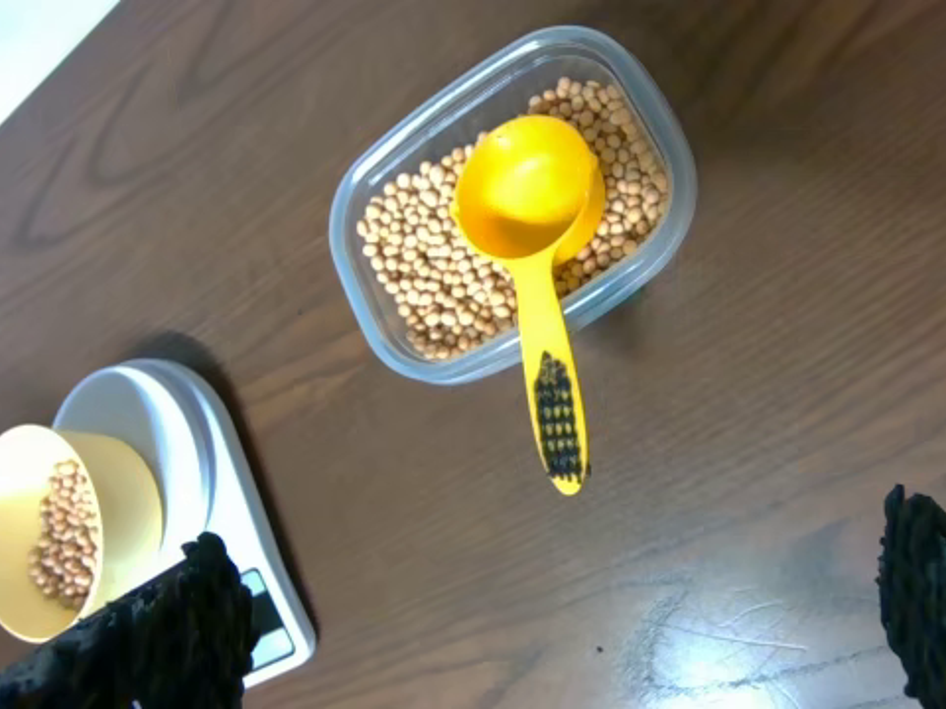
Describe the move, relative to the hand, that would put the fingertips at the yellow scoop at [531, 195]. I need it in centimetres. left: 0.5 cm, then up: 1.6 cm, then forward: 21.5 cm
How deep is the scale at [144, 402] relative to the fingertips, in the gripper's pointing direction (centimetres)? 26.5 cm
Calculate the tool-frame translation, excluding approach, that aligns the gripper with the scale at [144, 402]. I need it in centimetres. left: 24.2 cm, then down: 11.8 cm
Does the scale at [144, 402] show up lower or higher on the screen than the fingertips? higher
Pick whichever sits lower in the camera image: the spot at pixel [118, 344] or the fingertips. the fingertips
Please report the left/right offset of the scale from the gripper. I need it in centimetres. left: 24.2 cm
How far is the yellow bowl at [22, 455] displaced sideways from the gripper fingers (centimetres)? left: 31.0 cm
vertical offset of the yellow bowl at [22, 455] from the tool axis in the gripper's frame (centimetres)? down: 14.3 cm
